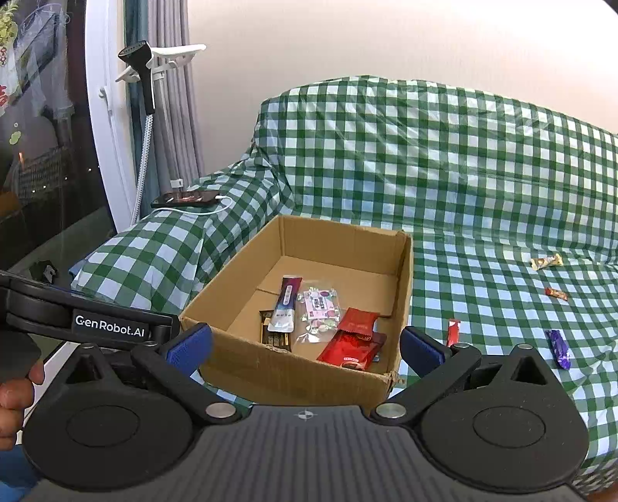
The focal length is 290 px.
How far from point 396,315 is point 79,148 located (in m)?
1.43

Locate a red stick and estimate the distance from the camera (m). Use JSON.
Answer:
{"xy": [452, 331], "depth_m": 0.477}

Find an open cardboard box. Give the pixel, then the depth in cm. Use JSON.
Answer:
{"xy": [231, 285], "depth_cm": 47.4}

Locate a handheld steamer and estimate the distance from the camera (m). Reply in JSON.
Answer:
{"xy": [141, 73], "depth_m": 0.671}

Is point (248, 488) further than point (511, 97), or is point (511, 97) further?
point (511, 97)

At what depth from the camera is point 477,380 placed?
74 millimetres

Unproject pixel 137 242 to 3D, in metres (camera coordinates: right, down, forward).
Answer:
(-0.311, -0.030, 0.468)

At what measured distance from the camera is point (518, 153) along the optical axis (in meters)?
0.63

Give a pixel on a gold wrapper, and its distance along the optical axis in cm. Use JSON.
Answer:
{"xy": [545, 262], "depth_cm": 60.2}

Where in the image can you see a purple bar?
[559,347]

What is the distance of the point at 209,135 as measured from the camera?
113.3cm

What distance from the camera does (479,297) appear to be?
1.811ft

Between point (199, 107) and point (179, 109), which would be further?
point (199, 107)

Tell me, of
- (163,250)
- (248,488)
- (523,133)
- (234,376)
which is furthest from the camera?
(523,133)

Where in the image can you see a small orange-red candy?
(556, 293)

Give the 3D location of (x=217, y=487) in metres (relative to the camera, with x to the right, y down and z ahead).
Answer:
(-0.015, 0.037, 0.034)

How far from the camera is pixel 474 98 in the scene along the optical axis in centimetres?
62.8

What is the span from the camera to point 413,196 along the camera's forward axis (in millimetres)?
773

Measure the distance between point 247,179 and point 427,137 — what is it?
523mm

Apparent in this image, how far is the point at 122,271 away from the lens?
40.9 centimetres

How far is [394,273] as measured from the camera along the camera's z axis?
59.0 centimetres

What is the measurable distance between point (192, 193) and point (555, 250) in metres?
1.04

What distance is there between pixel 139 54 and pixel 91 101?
1.445 ft
